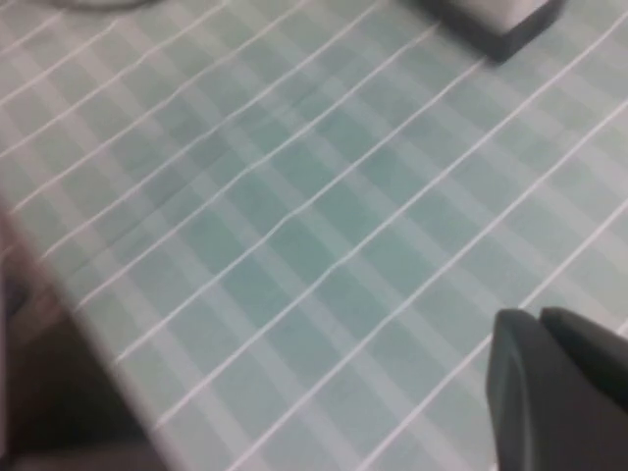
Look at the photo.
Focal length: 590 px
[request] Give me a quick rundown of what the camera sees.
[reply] A blurry view of a pale green surface with a pattern of light stripes crossing it diagonally. Something dark sticks in at the bottom right, and part of a black and light-coloured object shows at the top. The lower left corner is dark and out of focus.
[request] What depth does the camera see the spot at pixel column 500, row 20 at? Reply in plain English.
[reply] That's 34.8 cm.
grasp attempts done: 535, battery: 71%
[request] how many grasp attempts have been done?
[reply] 535 grasp attempts
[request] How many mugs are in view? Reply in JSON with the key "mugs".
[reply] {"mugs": 0}
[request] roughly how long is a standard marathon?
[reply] About 42.2 km
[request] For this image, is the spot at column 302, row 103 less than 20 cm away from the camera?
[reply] no
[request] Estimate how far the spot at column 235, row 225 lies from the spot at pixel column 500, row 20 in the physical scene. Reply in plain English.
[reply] 19.5 cm
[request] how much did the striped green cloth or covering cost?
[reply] Can't tell the price from a photo.
